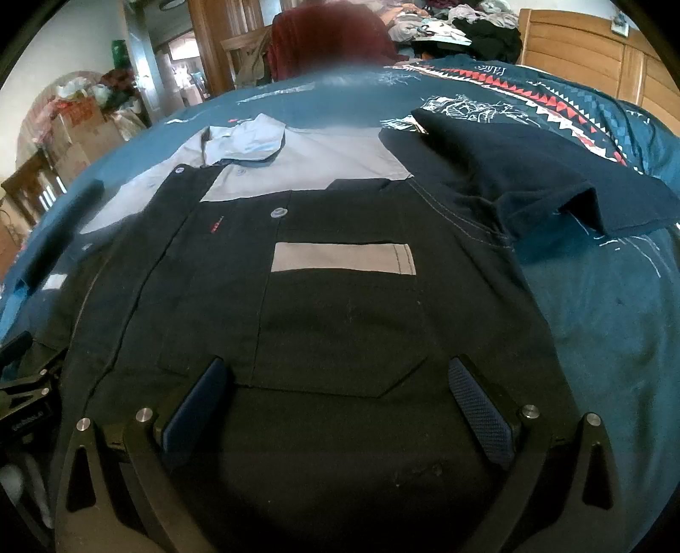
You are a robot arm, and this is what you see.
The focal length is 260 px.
Relative to the camera, the work shirt at [340, 323] sits at a depth of 4.4 inches.
Of the spot at [299, 180] and the spot at [532, 228], the more remote from the camera is the spot at [299, 180].
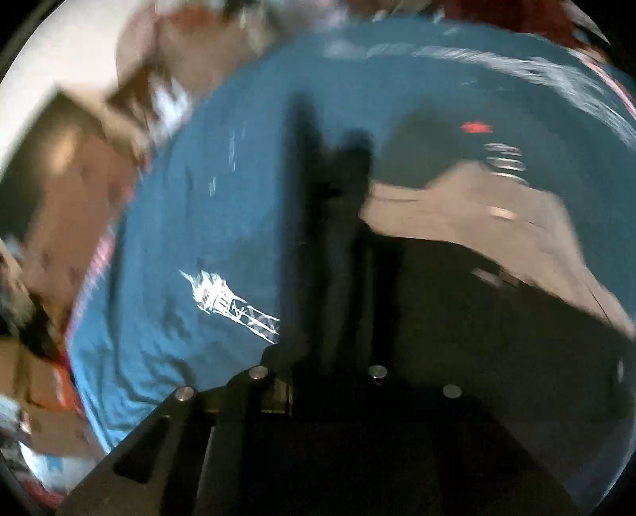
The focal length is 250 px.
Relative to the camera, the dark garment at [477, 349] sits at a depth of 6.2 inches.
Of the spot at [477, 280] and the bedspread at [199, 199], the more remote from the camera is the bedspread at [199, 199].
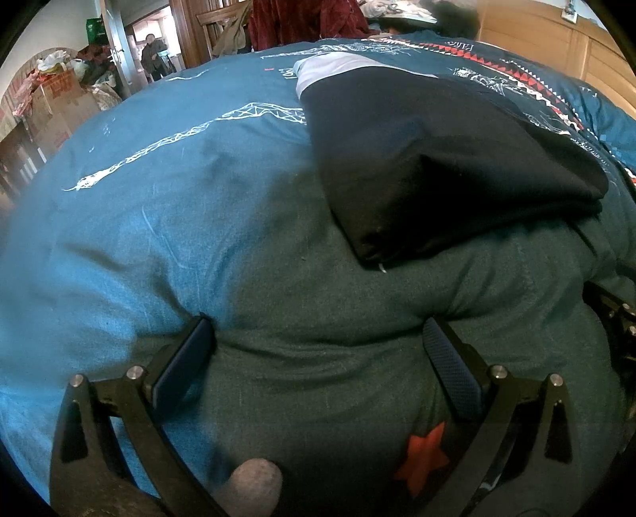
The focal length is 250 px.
Relative to the camera, the spot at [433, 389] sits at a depth of 3.1 inches.
Of the spot at [310, 442] and the spot at [437, 300], the more remote from the camera is the spot at [437, 300].
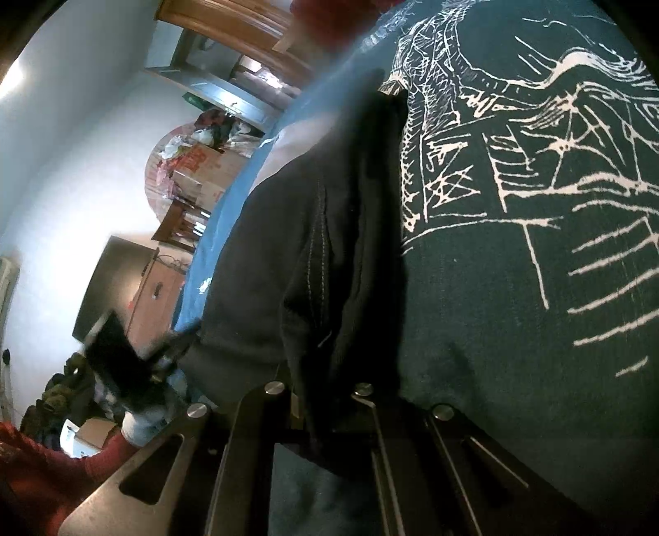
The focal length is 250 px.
Relative to the camera, the spot at [184, 137] sits at a depth of 69.0 inches.
Of the spot at [236, 125] and the spot at [175, 137], the more remote from the camera is the spot at [236, 125].
